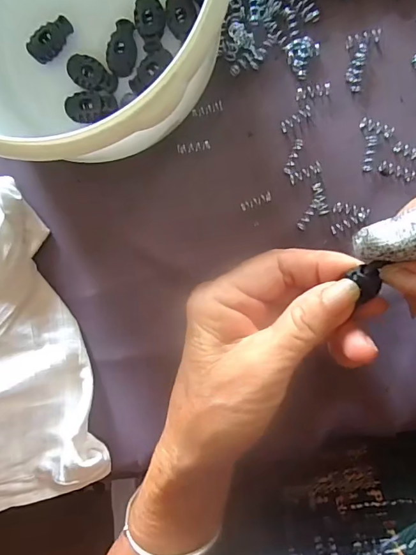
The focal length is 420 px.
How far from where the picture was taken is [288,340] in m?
0.186

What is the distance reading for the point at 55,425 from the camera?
10.07 inches

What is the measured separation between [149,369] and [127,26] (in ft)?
0.642

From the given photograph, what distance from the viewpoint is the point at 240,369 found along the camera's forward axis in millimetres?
187

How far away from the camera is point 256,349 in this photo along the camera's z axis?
18.8 cm

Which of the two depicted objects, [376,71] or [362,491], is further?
[362,491]

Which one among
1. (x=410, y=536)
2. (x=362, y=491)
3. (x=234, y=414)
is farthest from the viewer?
(x=362, y=491)

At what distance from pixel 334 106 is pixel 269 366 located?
0.150 meters

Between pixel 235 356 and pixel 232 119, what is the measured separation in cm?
13.6

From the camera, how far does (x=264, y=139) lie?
0.240m

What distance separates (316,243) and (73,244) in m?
0.145

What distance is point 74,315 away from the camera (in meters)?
0.258

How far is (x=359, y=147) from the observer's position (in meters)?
0.234

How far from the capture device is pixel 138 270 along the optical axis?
247mm

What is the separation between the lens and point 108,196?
0.808 feet

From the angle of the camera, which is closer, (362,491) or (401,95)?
(401,95)

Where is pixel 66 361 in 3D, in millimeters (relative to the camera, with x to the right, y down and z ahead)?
(-84, 50, 249)

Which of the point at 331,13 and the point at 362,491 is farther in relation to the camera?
the point at 362,491

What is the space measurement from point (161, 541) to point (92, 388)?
9.2 centimetres

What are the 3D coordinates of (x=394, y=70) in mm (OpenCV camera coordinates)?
(102, -113, 230)

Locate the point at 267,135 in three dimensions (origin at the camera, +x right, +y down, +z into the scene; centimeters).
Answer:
(3.4, -8.1, 23.9)

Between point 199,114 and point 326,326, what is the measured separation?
0.139m

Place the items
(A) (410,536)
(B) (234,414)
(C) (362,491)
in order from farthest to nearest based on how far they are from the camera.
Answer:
(C) (362,491) > (A) (410,536) > (B) (234,414)
